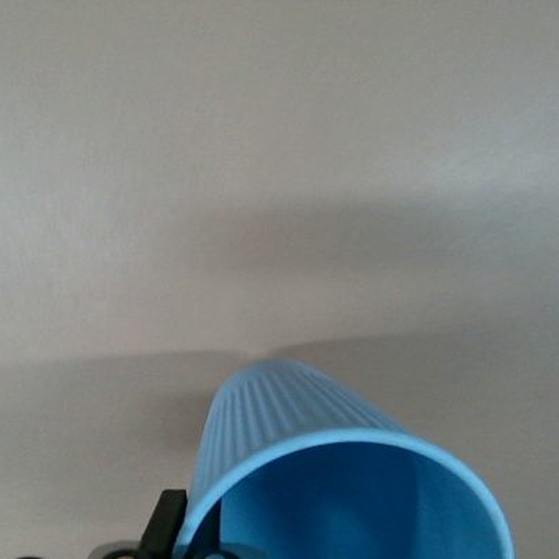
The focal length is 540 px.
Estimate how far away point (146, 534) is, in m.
0.136
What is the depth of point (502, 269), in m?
0.255
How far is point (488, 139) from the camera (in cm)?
24.4
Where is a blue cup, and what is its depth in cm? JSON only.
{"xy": [319, 480], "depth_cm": 23.1}
